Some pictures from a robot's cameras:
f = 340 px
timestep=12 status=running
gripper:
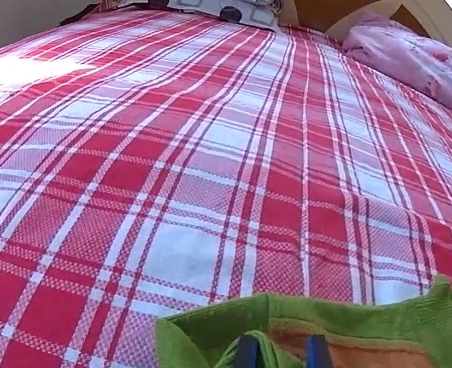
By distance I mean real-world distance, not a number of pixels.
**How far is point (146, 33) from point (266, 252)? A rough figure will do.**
Measured point to point, point (146, 33) and point (266, 252) are 0.70 metres apart.

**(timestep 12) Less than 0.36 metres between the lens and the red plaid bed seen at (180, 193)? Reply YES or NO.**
YES.

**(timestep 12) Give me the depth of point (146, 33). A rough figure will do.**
The depth at point (146, 33) is 0.73 metres.

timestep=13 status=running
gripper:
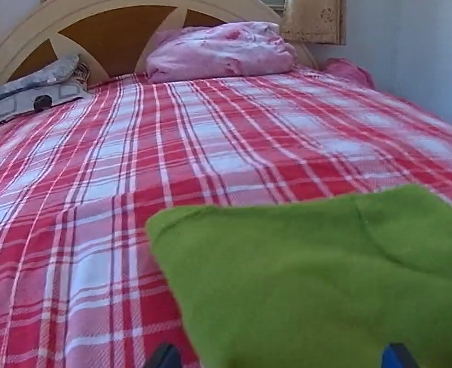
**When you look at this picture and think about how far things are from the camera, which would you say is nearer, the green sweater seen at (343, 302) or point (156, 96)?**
Of the green sweater seen at (343, 302) and point (156, 96), nearest the camera position is the green sweater seen at (343, 302).

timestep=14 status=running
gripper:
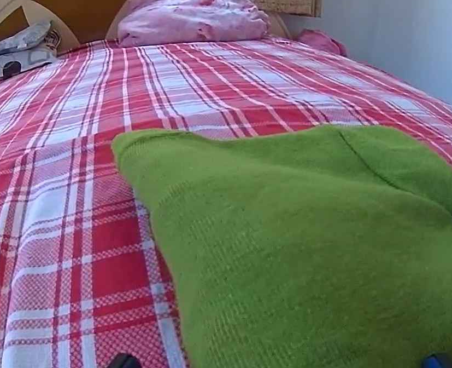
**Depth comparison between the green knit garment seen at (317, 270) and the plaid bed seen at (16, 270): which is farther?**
Of the two, the green knit garment seen at (317, 270) and the plaid bed seen at (16, 270), the farther is the plaid bed.

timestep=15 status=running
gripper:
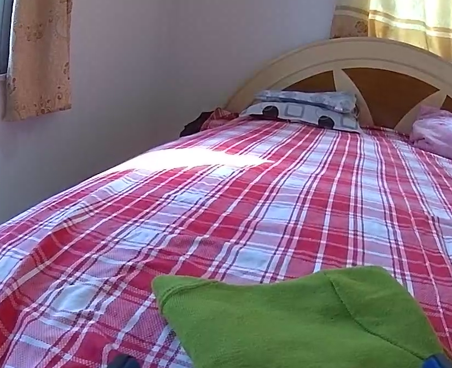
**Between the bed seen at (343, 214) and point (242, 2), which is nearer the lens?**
Comparing point (242, 2) with the bed seen at (343, 214), the nearer to the camera is the bed seen at (343, 214).

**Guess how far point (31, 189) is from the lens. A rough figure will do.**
The range from the camera to point (31, 189) is 1.29 metres.

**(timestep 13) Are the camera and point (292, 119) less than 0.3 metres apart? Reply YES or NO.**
NO.

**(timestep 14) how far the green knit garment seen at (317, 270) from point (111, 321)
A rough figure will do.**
The direct distance between the green knit garment seen at (317, 270) and point (111, 321) works out to 0.11 metres.

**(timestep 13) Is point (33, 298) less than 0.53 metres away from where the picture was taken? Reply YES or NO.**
YES.

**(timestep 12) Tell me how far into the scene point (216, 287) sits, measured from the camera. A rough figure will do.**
Seen from the camera, point (216, 287) lies at a depth of 0.19 metres.

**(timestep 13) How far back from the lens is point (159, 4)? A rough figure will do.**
Measured from the camera, point (159, 4) is 1.39 metres away.

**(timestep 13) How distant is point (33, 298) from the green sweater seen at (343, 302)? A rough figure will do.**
A string stretched from the green sweater seen at (343, 302) to point (33, 298) would measure 0.25 metres.

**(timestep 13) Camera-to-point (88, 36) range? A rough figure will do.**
Along the camera's viewing axis, point (88, 36) is 1.38 metres out.

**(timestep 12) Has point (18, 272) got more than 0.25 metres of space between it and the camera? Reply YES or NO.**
NO.

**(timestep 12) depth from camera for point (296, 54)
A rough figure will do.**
The estimated depth of point (296, 54) from the camera is 0.83 metres.

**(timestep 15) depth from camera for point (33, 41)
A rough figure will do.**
Point (33, 41) has a depth from the camera of 1.08 metres.

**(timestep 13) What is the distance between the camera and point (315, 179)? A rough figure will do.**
Point (315, 179) appears at a camera distance of 0.38 metres.

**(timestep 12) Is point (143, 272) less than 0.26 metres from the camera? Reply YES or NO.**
YES.

